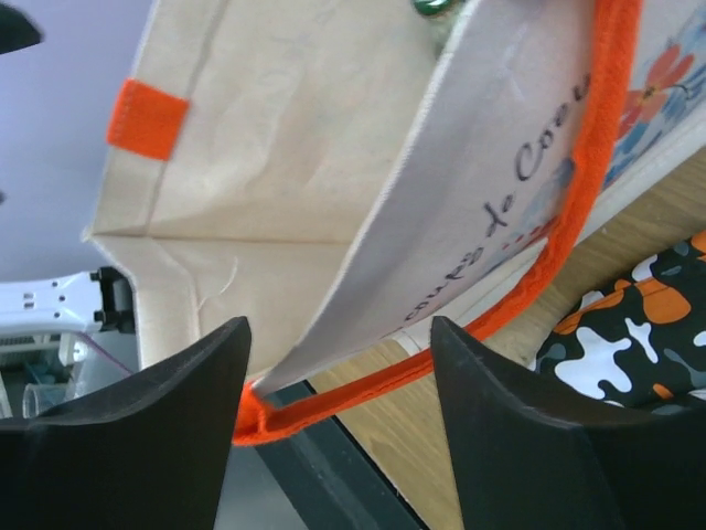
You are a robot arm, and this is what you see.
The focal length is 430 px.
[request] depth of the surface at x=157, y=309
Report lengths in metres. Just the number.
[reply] 0.221
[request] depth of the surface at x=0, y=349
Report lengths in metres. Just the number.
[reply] 1.184
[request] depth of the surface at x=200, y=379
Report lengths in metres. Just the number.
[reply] 0.098
